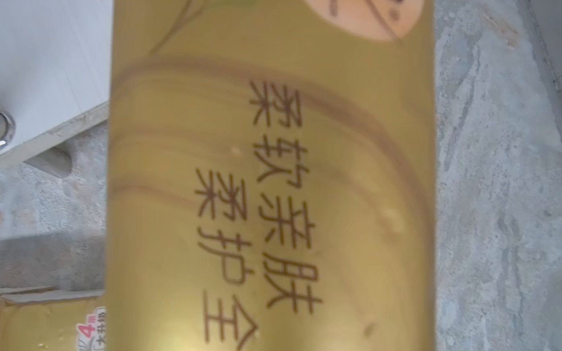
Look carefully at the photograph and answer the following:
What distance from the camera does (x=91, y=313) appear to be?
6.11 inches

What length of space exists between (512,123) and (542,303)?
15.6 centimetres

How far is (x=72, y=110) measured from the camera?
20.1 cm

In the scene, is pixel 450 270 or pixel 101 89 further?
pixel 450 270

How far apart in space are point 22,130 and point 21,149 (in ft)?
0.042

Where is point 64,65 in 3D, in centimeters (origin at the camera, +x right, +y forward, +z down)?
(-16.8, 20.9, -7.8)

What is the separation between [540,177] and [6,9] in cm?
48.6

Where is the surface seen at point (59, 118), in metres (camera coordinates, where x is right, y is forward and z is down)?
(-0.166, 0.199, -0.040)

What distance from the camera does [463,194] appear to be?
0.859 ft

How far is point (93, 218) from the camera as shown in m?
0.245

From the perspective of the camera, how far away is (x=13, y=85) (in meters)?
0.205

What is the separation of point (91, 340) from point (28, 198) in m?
0.177

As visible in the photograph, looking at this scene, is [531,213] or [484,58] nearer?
[531,213]

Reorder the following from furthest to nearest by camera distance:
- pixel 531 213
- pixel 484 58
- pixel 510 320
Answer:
1. pixel 484 58
2. pixel 531 213
3. pixel 510 320

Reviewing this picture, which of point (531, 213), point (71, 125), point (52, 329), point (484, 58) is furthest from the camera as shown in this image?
point (484, 58)

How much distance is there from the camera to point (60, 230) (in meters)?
0.241

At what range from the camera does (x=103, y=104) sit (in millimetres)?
204

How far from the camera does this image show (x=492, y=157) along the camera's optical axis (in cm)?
27.3

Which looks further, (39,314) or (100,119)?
(100,119)

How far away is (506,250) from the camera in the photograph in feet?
0.815

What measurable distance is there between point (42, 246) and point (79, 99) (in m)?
0.138

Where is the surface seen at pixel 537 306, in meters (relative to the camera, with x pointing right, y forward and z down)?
(0.219, 0.235, 0.105)

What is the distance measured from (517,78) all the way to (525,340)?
0.761 ft
